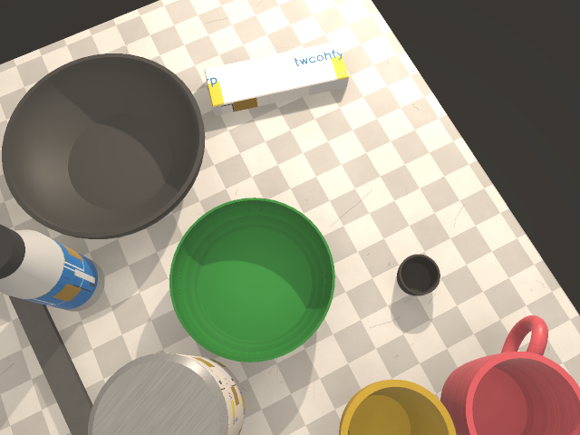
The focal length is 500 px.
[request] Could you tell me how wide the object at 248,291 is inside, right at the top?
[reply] ~11.4 cm
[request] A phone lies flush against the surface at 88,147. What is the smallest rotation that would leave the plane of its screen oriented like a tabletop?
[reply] ~0°
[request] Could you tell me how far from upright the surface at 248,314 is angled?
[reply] ~90°
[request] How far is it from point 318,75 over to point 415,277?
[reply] ~18.7 cm
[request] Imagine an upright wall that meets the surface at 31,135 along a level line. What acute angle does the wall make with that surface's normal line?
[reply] ~57°
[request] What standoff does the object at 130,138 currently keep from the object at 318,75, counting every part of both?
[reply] ~1.8 cm
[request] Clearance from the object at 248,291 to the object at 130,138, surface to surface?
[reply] ~2.0 cm
